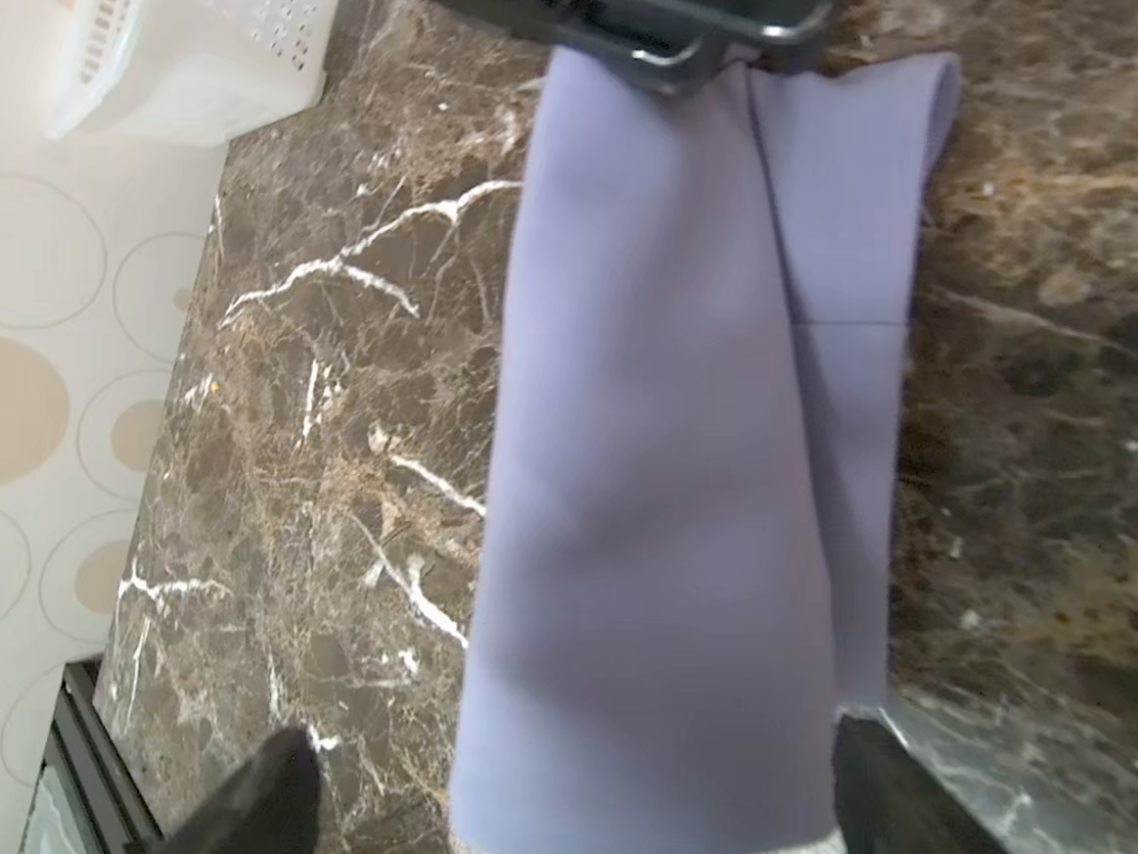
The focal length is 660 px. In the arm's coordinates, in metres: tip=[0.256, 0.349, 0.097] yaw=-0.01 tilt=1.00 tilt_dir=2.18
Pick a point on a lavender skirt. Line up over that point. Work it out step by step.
Lavender skirt: at (688, 462)
Going straight down, the gripper lands at: (674, 736)
Offset right in the image ≈ 0.004 m
Offset up in the image ≈ 0.044 m
Image right, in the arm's axes = (cos(yaw), sin(yaw)) = (cos(-0.01), sin(-0.01)) = (1.000, -0.010)
Image up, in the arm's axes = (-sin(yaw), cos(yaw)) = (0.010, 1.000)
Move = offset right · image right + offset up · image up = 0.004 · (1.000, -0.010) + 0.044 · (0.010, 1.000) = (0.004, 0.044) m
Target = tip + move = (0.256, 0.349) + (0.004, 0.044) = (0.260, 0.393) m
Distance to move = √(0.004² + 0.044²) = 0.044 m
Already lined up (within 0.02 m)? 0.044 ≥ 0.02, so no
